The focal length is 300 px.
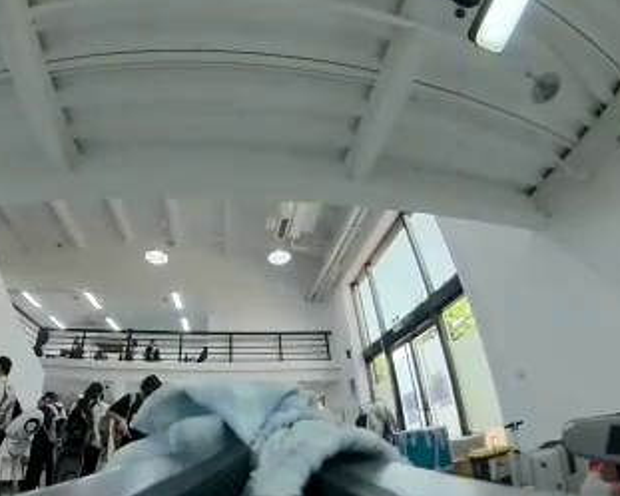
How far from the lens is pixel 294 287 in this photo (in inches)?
306.04

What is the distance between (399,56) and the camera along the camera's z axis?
4.871 ft

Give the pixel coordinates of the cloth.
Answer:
(272, 489)

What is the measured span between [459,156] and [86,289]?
7594mm

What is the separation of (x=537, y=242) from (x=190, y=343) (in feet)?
22.431

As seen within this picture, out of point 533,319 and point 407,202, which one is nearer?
point 407,202

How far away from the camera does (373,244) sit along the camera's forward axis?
6.532 m

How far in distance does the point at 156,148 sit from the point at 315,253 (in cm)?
598.6

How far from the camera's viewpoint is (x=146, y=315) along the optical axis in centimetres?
636.2

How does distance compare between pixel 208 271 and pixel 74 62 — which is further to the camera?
pixel 208 271

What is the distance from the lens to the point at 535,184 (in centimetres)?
260.4

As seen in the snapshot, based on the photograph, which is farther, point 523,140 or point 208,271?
point 208,271

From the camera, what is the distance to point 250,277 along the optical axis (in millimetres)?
7516

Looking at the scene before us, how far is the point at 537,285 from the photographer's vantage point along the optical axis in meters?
2.698

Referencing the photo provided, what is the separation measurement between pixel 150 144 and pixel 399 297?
16.436 ft

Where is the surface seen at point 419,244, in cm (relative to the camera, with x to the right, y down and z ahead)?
(190.6, -9.5, 522.0)

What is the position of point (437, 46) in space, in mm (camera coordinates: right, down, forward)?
(743, -1156, 1570)

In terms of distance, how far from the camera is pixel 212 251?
7.497m
